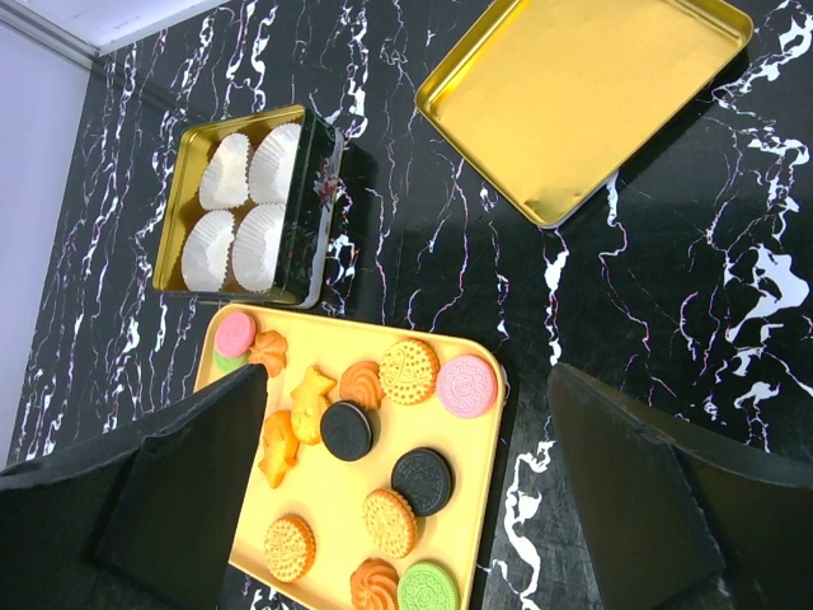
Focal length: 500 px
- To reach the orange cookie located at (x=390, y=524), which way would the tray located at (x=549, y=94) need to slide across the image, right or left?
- left
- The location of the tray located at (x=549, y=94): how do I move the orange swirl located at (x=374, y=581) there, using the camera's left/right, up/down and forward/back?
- right: 12.8 centimetres, then up: 35.1 centimetres, then forward: 1.4 centimetres
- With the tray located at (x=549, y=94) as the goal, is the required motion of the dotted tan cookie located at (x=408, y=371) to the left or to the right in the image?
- right
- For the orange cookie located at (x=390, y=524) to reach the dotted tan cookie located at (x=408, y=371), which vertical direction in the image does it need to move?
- up
